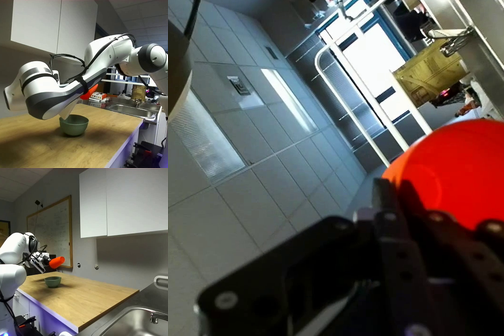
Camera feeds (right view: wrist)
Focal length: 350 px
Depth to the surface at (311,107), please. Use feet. 20
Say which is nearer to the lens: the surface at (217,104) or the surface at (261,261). surface at (261,261)
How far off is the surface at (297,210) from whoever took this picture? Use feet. 14
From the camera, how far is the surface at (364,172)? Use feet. 21
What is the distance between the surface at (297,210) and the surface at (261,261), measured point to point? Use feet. 13
